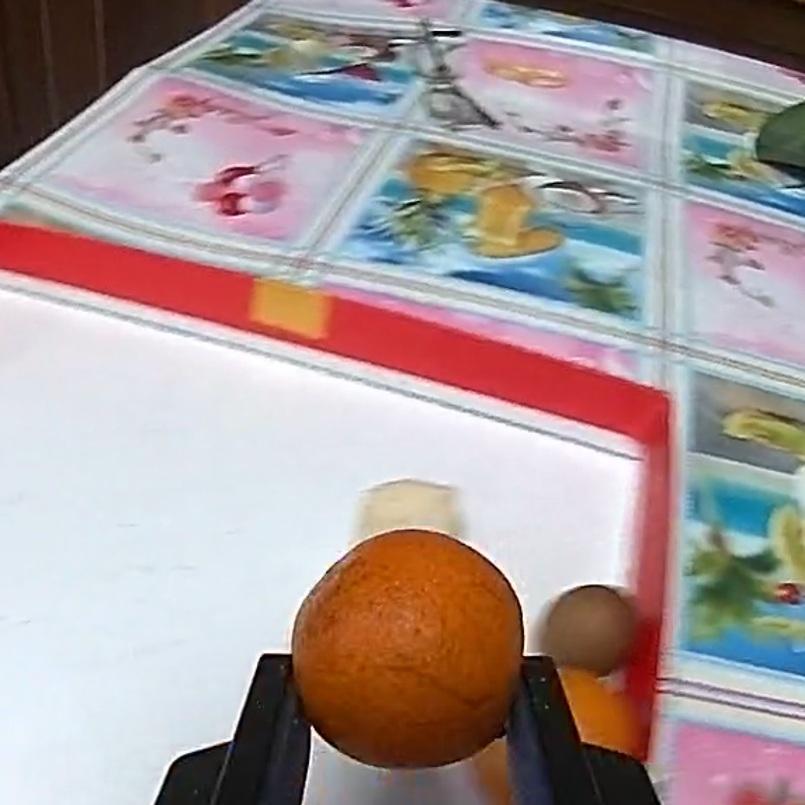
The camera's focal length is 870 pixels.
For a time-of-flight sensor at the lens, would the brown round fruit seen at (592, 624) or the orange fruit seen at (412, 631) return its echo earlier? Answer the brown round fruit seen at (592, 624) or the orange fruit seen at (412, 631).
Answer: The orange fruit
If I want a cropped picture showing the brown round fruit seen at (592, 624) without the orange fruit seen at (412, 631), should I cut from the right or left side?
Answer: Left
